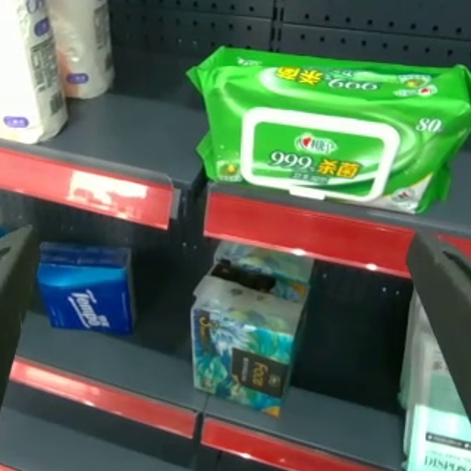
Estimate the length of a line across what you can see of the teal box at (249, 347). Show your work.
Physical size ≈ 13.1 cm
Edge pixels: (192, 330), (292, 360)
Size in the image = √((292 − 192)² + (360 − 330)²) = 104 px
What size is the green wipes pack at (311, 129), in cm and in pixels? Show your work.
Physical size ≈ 18.6 cm
Edge pixels: (209, 121), (462, 141)
Size in the image = √((462 − 209)² + (141 − 121)²) = 254 px
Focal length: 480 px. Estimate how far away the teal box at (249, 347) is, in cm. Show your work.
Distance from the camera = focal length × physical size ÷ size in the image = 480 × 13.1 ÷ 104 = 60.5 cm
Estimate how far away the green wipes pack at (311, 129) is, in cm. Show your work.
Distance from the camera = focal length × physical size ÷ size in the image = 480 × 18.6 ÷ 254 = 35.1 cm
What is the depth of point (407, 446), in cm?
63.5
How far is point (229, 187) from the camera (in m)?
0.419
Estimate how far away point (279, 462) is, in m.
0.666
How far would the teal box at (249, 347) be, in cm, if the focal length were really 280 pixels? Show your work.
Distance from the camera = focal length × physical size ÷ size in the image = 280 × 13.1 ÷ 104 = 35.3 cm
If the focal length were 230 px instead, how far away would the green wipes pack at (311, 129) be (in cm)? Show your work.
Distance from the camera = focal length × physical size ÷ size in the image = 230 × 18.6 ÷ 254 = 16.8 cm
